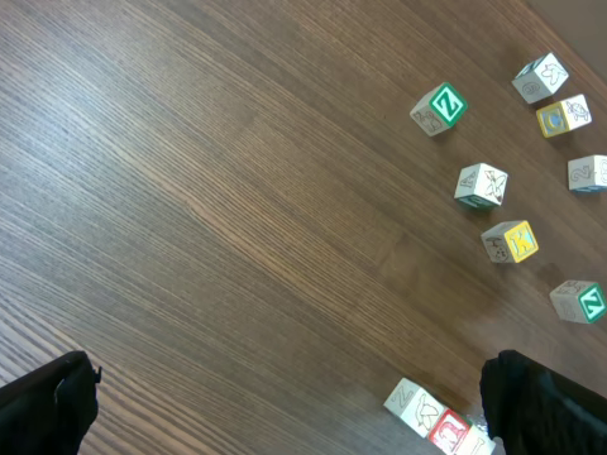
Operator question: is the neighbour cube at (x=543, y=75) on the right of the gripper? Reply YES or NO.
YES
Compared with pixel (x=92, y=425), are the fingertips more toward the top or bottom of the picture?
The fingertips are closer to the top edge than pixel (x=92, y=425).
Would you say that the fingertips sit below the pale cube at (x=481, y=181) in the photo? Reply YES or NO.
YES.
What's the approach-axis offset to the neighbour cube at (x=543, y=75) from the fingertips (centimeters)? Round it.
34 cm in the pointing direction.
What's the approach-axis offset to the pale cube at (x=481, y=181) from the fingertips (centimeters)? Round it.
That'd be 27 cm.
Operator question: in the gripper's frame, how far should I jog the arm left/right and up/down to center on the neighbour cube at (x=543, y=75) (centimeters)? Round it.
Go 23 cm to the right and 3 cm up.
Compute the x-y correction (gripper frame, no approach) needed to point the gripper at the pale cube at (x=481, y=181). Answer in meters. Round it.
The in-plane displacement from the gripper axis to the pale cube at (x=481, y=181) amounts to 0.16 m to the right and 0.05 m down.
